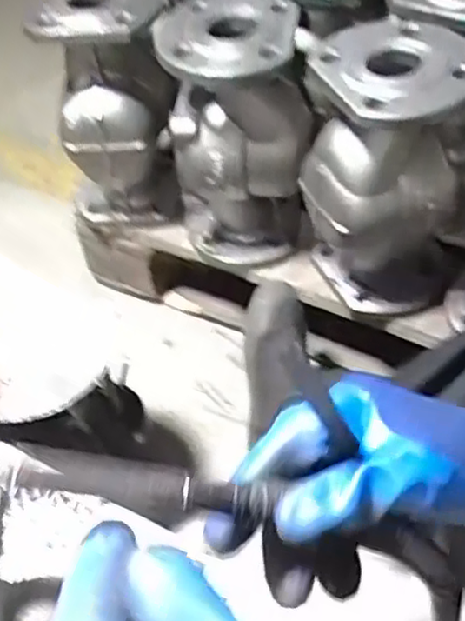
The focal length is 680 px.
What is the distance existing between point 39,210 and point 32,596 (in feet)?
3.06

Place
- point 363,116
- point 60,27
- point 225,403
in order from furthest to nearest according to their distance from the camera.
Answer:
1. point 225,403
2. point 60,27
3. point 363,116

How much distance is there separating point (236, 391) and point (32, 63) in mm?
856

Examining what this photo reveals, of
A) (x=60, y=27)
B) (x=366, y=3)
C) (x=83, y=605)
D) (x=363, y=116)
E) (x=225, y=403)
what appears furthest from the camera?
(x=225, y=403)

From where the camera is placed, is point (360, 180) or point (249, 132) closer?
point (360, 180)

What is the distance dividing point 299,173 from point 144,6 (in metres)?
0.27

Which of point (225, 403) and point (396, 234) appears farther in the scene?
point (225, 403)

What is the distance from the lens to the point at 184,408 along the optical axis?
92.0cm

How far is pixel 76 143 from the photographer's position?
33.07 inches

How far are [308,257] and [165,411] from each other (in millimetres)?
280

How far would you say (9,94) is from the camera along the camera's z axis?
1483mm

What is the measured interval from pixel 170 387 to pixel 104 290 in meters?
0.21

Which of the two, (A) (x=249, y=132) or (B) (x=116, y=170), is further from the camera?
(B) (x=116, y=170)

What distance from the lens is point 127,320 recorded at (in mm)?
1007

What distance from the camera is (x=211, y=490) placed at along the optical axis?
11.16 inches

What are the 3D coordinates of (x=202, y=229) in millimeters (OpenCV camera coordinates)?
(-40, -110, 937)

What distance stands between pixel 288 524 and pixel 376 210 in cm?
48.3

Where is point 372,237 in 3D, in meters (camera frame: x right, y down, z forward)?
(0.151, -0.078, 0.739)

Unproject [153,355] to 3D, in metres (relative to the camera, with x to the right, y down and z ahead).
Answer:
(-0.115, 0.066, 0.981)

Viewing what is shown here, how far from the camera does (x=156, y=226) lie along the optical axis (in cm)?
95.7

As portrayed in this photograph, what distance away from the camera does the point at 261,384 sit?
0.77 m

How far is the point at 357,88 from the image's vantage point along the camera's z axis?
0.64 metres

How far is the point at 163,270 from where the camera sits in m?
1.00
